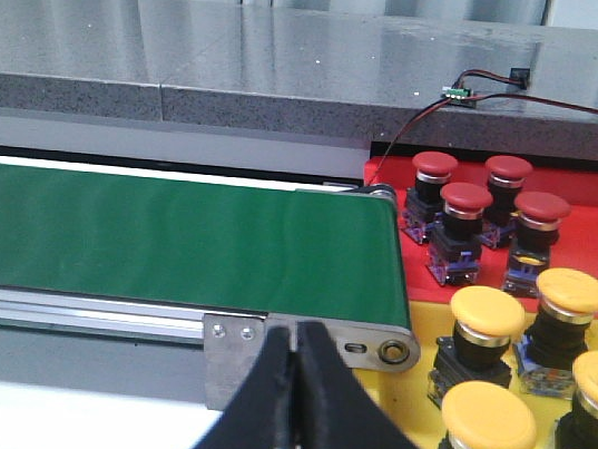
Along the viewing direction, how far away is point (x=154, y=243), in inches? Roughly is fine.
13 in or so.
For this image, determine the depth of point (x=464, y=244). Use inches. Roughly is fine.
It's about 16 in away.
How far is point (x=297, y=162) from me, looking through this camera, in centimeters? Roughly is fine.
Looks like 59 cm.
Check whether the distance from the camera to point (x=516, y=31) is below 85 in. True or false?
true
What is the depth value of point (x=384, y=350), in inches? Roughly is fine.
I'd estimate 11 in.
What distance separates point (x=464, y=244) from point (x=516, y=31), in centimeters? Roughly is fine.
~72 cm
